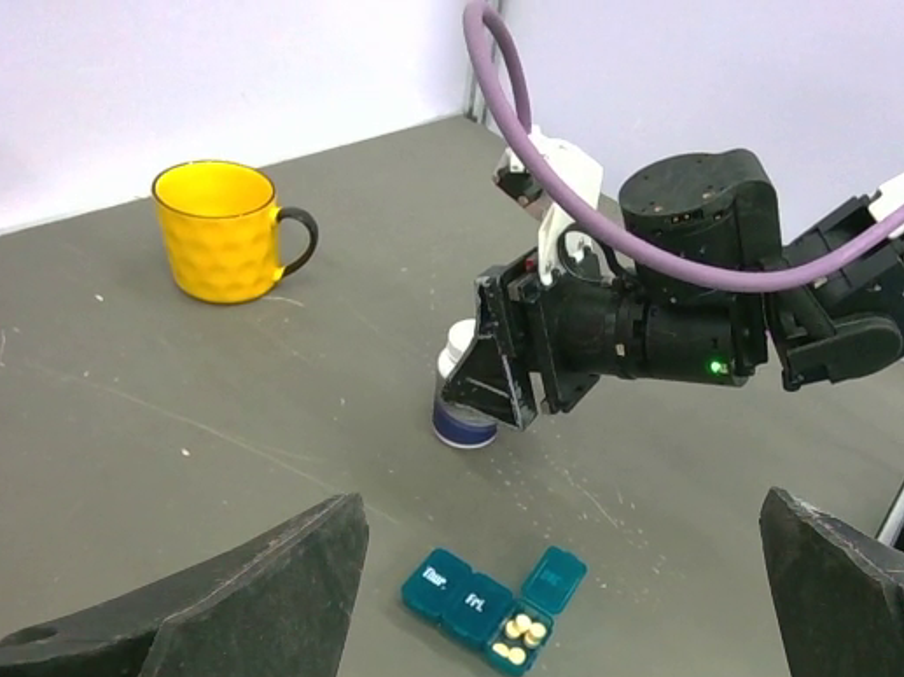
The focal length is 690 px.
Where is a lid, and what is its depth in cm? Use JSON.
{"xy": [556, 576], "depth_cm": 42.4}
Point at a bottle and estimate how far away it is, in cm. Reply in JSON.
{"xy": [460, 427], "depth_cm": 49.7}
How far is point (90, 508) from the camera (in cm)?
41.6
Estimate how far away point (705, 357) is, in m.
0.36
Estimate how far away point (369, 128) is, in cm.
86.3
